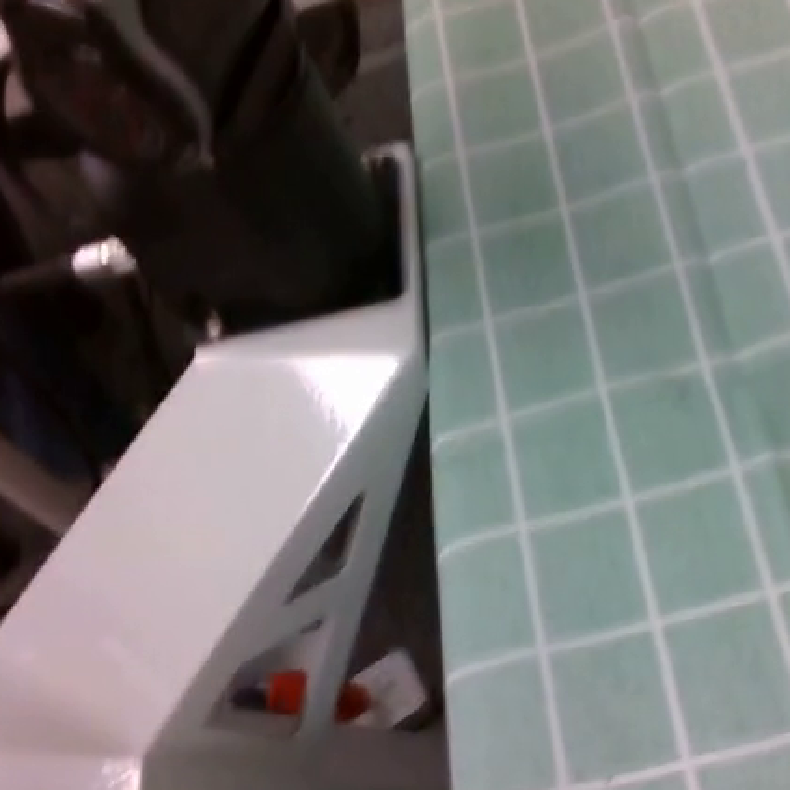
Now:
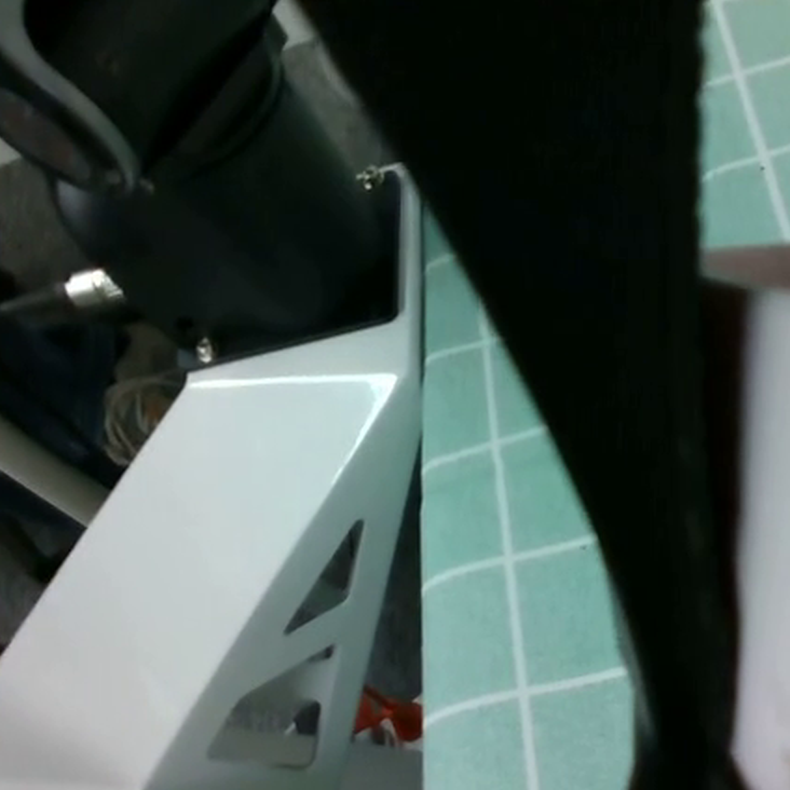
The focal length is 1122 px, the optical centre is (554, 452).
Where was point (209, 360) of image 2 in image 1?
[217, 336]
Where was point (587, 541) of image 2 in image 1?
[596, 508]
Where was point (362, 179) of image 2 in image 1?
[364, 162]
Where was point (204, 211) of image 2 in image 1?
[224, 194]
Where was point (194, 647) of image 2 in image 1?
[199, 617]
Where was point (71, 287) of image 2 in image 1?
[77, 260]
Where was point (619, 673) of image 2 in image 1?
[633, 629]
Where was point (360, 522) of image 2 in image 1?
[362, 495]
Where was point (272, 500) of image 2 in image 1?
[278, 474]
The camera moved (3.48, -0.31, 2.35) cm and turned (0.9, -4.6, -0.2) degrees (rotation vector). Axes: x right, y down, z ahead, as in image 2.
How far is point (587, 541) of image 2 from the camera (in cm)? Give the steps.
In image 1: (596, 508)
Lens distortion: small
With the camera's turn undone = (596, 508) rotated by (-0.9, 4.6, 0.2) degrees = (687, 526)
Disparity in x = 687 - 587 = 100 px
Pixels from centre = 687 - 554 = 133 px
Depth = (focal length × move right - pixels from centre × move ahead) / disparity = (1122 × 3.48 - 133 × 2.35) / 100 = (3904.56 - 312.55) / 100 = 3592.01 / 100 = 35.9 cm
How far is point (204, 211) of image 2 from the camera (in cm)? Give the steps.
In image 1: (224, 194)
Lens distortion: small
With the camera's turn undone = (224, 194) rotated by (-0.9, 4.6, 0.2) degrees = (322, 216)
Disparity in x = 322 - 204 = 118 px
Pixels from centre = 322 - 554 = -232 px
Depth = (focal length × move right - pixels from centre × move ahead) / disparity = (1122 × 3.48 - (-232) × 2.35) / 118 = (3904.56 - (-545.2)) / 118 = 4449.76 / 118 = 37.7 cm
